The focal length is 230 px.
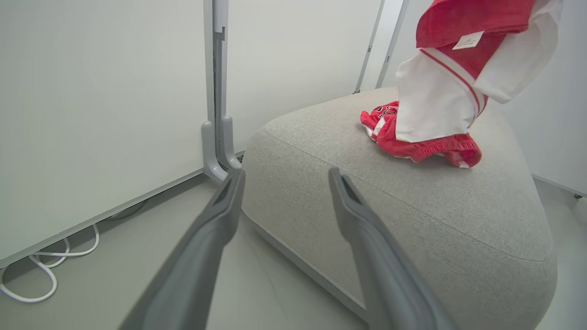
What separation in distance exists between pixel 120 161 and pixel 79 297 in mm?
299

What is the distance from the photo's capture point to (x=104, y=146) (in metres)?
0.48

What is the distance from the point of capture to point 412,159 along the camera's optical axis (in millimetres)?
361

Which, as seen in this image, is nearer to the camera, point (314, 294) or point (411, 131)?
point (411, 131)

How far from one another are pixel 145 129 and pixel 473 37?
2.134ft

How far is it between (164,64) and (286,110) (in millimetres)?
551

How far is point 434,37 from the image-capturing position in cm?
29.0

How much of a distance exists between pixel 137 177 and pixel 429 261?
2.178 feet

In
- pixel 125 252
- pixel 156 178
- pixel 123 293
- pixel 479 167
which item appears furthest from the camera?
pixel 156 178

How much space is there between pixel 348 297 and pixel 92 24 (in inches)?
27.47

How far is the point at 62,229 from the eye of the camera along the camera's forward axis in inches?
18.73

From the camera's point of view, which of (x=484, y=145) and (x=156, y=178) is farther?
(x=156, y=178)

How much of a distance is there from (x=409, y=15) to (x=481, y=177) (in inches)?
46.28

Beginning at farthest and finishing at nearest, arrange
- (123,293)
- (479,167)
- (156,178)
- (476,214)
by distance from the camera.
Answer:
(156,178)
(123,293)
(479,167)
(476,214)

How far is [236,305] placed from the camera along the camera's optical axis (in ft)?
1.58

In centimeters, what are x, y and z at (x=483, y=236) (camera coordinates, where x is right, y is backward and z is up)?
(24.7, -28.2, -10.1)

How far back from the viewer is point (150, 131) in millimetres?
557

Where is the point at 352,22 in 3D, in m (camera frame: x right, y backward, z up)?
(0.290, -1.089, 0.674)

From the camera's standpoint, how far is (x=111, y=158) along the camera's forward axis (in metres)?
0.51

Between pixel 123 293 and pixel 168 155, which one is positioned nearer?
pixel 123 293

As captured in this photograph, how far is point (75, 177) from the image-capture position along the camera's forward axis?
0.46 meters

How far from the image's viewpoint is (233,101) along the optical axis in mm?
742

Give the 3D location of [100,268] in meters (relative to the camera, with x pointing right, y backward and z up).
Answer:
(-0.449, -0.498, -0.256)
